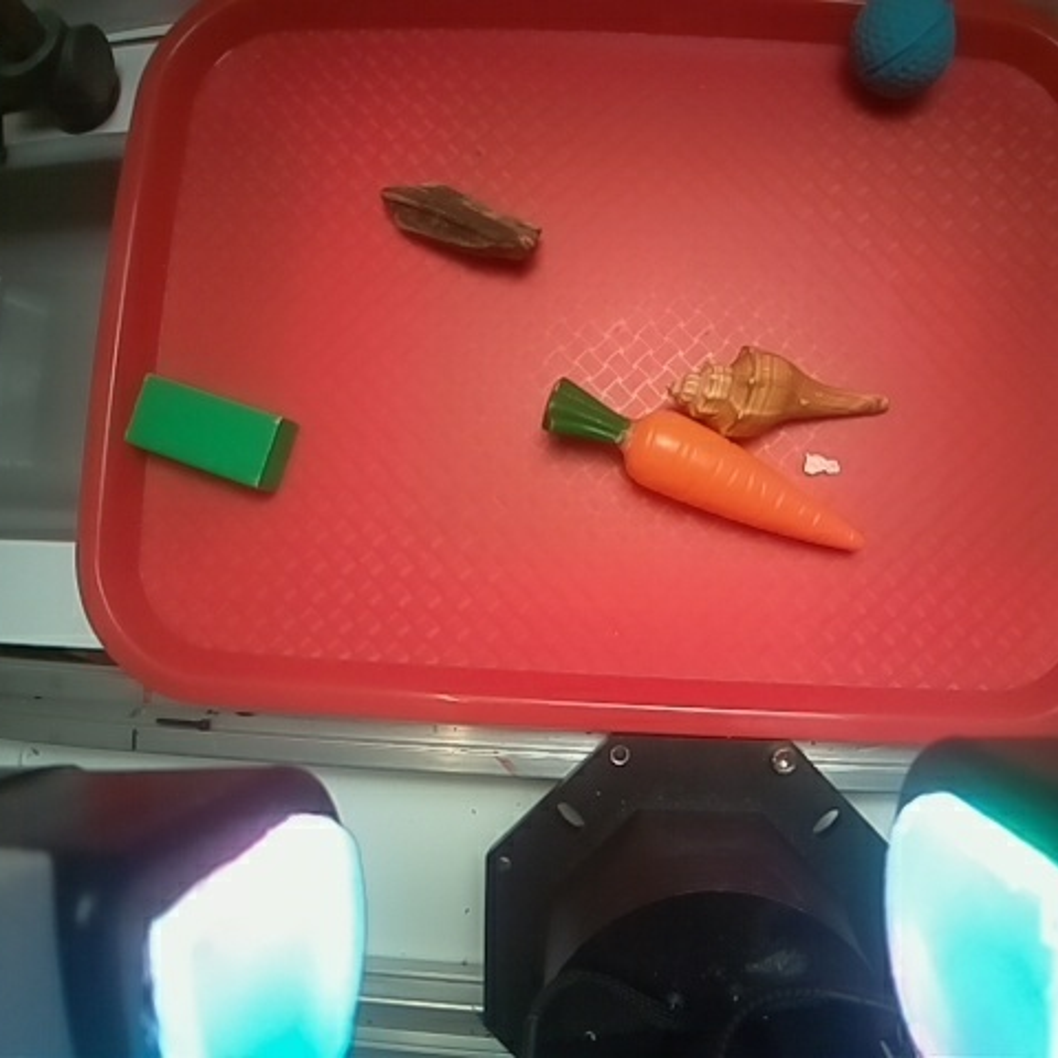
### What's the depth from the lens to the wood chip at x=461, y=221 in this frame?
29.0 cm

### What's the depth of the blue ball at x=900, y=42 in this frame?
27.6 cm

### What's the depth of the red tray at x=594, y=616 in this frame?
28.9 cm

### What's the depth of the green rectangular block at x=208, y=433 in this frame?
28.6 cm

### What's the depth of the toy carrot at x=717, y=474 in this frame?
27.4 cm

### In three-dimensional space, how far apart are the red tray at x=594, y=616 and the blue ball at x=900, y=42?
26.0 cm

